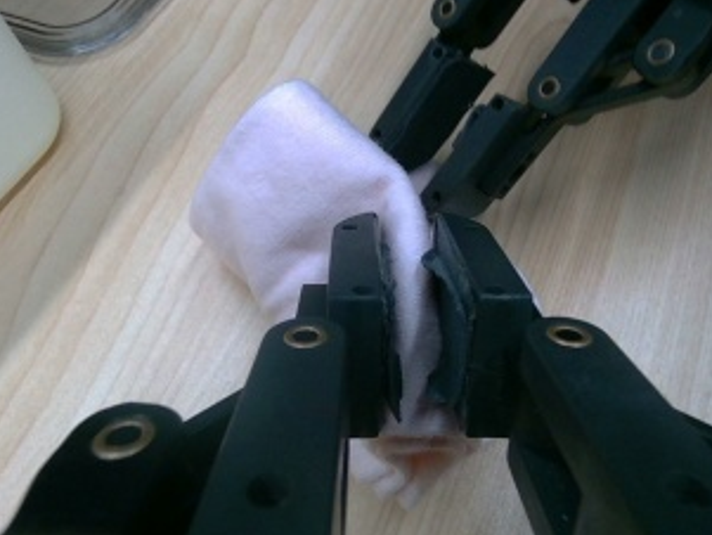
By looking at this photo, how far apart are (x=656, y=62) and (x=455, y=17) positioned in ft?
0.173

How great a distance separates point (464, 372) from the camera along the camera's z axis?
0.076 metres

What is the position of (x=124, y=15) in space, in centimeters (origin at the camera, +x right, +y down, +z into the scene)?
(-9.8, -10.7, 21.8)

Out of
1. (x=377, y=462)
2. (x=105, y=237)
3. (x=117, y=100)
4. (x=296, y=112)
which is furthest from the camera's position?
(x=117, y=100)

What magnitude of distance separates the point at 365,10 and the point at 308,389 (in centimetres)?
18.7

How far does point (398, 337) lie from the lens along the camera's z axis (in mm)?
86

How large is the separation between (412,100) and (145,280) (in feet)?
0.311

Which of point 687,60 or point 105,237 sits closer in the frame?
point 687,60

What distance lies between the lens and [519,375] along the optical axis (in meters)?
0.075

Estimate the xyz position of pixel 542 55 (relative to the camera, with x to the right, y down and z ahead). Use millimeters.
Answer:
(68, -77, 184)

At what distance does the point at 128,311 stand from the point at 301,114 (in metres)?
0.091

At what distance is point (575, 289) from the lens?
0.462 feet

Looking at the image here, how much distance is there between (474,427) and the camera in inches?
3.09

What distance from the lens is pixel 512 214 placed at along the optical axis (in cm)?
15.4

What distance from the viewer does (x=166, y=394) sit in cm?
13.9

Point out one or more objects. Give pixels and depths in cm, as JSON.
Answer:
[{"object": "pink cloth", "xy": [282, 204], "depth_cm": 9.9}]

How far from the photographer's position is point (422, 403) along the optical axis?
8.6cm

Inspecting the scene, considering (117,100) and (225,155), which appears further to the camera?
(117,100)
